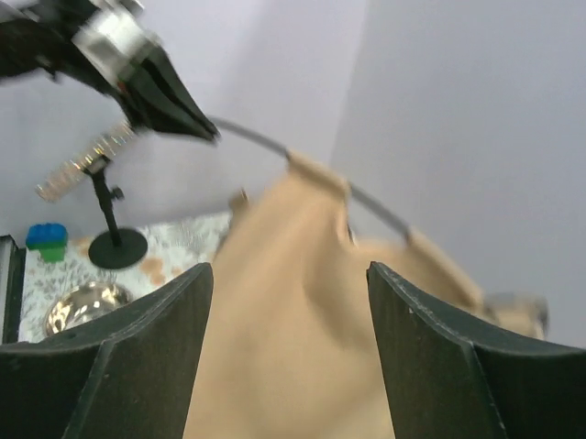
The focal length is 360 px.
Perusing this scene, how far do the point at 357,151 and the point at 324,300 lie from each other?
1.958ft

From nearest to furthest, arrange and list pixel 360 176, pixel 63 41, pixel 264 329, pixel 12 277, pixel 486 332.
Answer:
1. pixel 486 332
2. pixel 264 329
3. pixel 63 41
4. pixel 12 277
5. pixel 360 176

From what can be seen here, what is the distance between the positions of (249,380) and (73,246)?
24.60 inches

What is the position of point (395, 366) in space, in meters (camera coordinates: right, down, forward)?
(0.032, 0.045, 0.109)

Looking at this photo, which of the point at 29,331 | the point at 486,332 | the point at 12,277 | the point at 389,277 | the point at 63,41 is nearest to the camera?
the point at 486,332

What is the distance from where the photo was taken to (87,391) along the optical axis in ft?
0.194

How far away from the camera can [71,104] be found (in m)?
0.619

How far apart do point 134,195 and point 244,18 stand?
0.428m

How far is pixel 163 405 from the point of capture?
93mm

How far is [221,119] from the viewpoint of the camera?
753 millimetres

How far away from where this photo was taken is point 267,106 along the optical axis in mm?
777

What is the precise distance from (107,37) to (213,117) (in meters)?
0.404

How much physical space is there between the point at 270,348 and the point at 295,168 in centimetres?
16.9

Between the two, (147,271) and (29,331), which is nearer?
(29,331)

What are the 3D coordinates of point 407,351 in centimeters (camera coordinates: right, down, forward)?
(3.2, 3.6, 9.8)

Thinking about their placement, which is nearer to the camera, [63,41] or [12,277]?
[63,41]

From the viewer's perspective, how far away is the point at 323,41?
727 millimetres

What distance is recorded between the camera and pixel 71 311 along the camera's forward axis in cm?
62.4

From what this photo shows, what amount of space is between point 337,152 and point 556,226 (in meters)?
0.533

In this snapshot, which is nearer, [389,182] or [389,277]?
[389,277]

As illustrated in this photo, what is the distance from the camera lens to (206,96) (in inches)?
27.86

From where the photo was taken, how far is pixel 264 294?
12.29 inches

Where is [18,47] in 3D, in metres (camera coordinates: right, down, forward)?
(-0.266, -0.168, 0.349)
